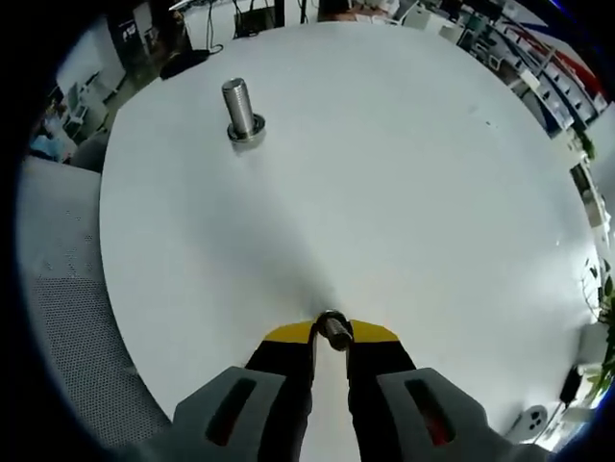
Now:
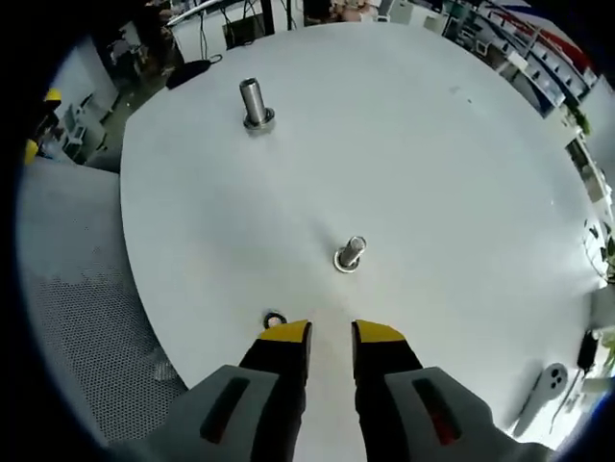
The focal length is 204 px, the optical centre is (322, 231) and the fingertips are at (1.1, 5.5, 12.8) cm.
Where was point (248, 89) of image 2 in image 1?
[233, 93]
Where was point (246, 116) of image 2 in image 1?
[230, 125]
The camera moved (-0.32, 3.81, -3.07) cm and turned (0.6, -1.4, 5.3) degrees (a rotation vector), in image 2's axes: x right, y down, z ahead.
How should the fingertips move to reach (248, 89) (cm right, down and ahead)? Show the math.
In image 1: (233, 93)
Lens distortion: too large to triangulate
Depth by eye: about 14.8 cm
Right of the camera: about -6.9 cm
Down from the camera: about -13.3 cm
From the fingertips = (right, down, depth) - fingertips = (-6.9, -13.3, 14.8) - (1.1, 5.5, 12.8) = (-8.0, -18.8, 2.0) cm
Would closing now pinch that exact spot? no
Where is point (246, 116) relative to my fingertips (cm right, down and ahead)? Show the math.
In image 1: (230, 125)
Lens distortion: too large to triangulate
Depth by eye: about 18.9 cm
Right of the camera: about -8.4 cm
Down from the camera: about -12.8 cm
From the fingertips = (right, down, depth) - fingertips = (-8.4, -12.8, 18.9) - (1.1, 5.5, 12.8) = (-9.5, -18.3, 6.1) cm
Would closing now pinch that exact spot? no
